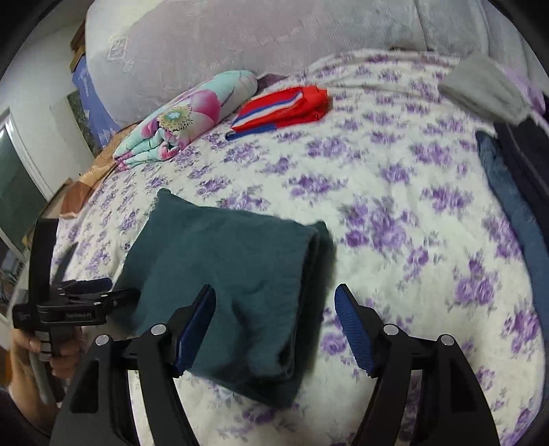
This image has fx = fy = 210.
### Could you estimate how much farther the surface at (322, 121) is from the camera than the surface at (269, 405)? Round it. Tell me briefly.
26cm.

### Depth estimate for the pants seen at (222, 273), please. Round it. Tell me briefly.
Close to 17cm.

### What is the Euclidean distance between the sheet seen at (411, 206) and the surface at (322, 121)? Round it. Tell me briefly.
About 27cm apart.

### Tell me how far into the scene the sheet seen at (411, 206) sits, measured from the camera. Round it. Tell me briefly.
18cm, roughly.

